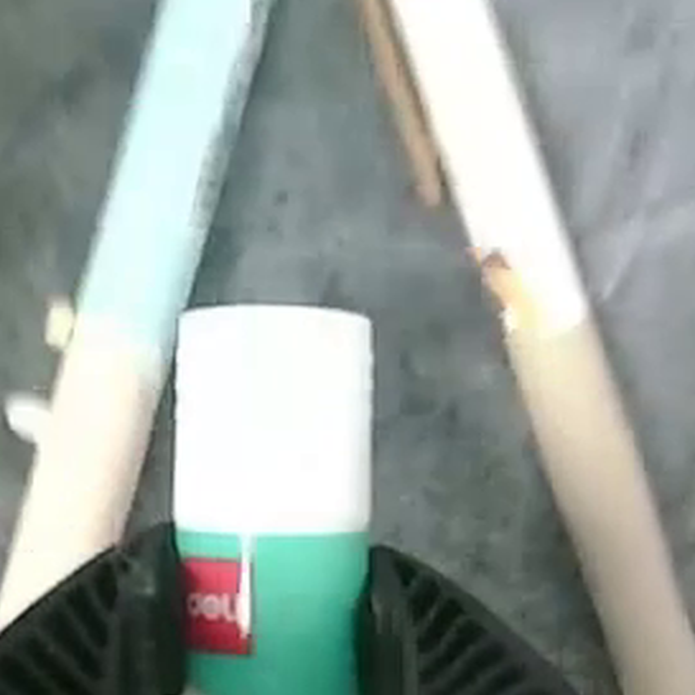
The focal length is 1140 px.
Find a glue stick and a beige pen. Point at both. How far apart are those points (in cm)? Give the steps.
Glue stick: at (268, 413), depth ≈ 11.6 cm
Beige pen: at (487, 215), depth ≈ 13.7 cm
Difference across the image ≈ 3.4 cm
Depth difference = 13.7 - 11.6 = 2.1 cm
Straight-line distance = sqrt(difference across the image^2 + depth difference^2) = sqrt(3.4^2 + 2.1^2) = 4.0 cm
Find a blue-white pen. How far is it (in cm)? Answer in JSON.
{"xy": [171, 159], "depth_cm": 13.3}
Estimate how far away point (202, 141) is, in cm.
13.3
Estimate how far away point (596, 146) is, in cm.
14.4
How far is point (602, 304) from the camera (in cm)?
14.6
